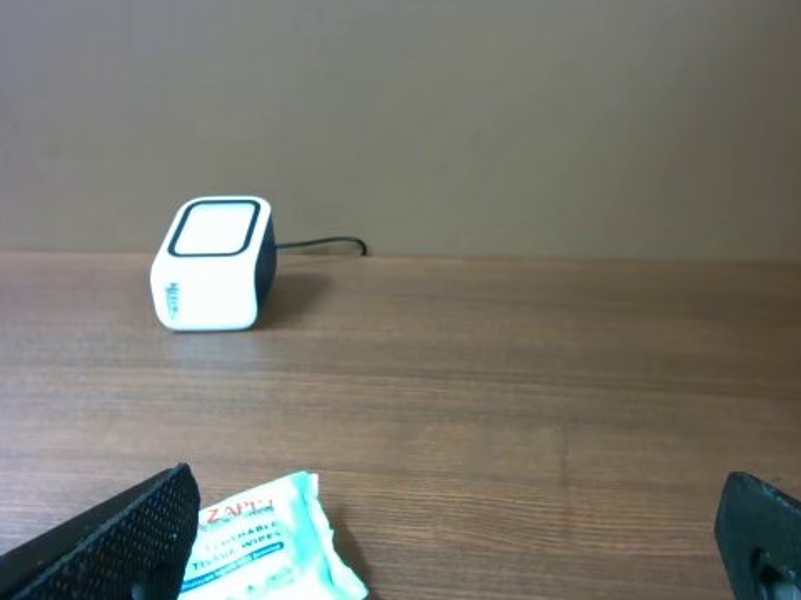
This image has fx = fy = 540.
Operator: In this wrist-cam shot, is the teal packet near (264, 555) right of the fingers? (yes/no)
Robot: no
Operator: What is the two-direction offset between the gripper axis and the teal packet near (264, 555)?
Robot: 8.9 cm to the left and 13.9 cm down
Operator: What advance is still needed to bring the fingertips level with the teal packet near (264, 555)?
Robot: approx. 10.3 cm
